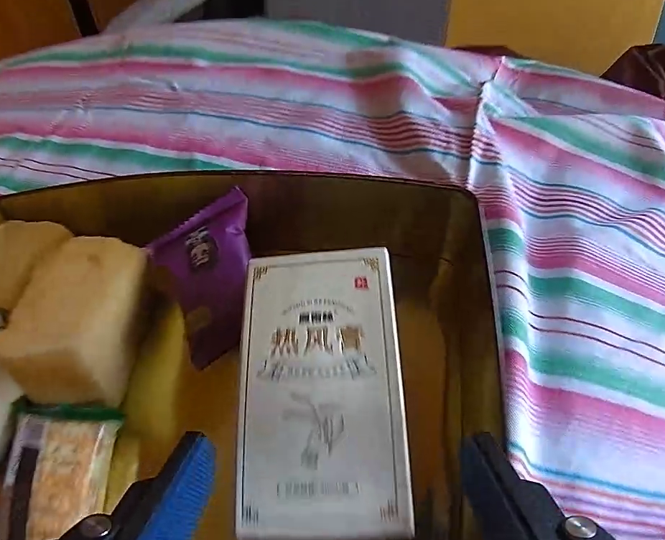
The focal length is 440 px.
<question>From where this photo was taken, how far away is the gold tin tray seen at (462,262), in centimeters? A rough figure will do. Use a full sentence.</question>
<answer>Looking through the camera, the gold tin tray seen at (462,262) is about 19 cm away.</answer>
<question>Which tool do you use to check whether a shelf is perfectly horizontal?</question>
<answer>A spirit level</answer>
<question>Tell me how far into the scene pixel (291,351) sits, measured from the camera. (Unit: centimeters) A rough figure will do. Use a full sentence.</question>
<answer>From where the picture was taken, pixel (291,351) is about 14 cm away.</answer>
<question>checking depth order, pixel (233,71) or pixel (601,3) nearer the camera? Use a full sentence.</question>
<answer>When pixel (233,71) and pixel (601,3) are compared by distance to the camera, the closer is pixel (233,71).</answer>
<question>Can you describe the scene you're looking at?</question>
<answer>I see a brownish-gold container holding a pale box with Chinese writing, a purple packet, a clear packet with a green edge and some pale tan blocks that look like bread. It sits on a wrinkled cloth with pink, green and white stripes. The tips of my gripper show at the bottom of the view.</answer>
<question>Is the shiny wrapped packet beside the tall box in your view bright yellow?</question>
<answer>No, the shiny packet beside the tall box is purple.</answer>
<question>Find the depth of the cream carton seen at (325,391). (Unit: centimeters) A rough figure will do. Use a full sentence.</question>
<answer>Relative to the camera, the cream carton seen at (325,391) sits at a depth of 13 cm.</answer>
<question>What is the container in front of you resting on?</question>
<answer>The container is resting on a striped cloth.</answer>
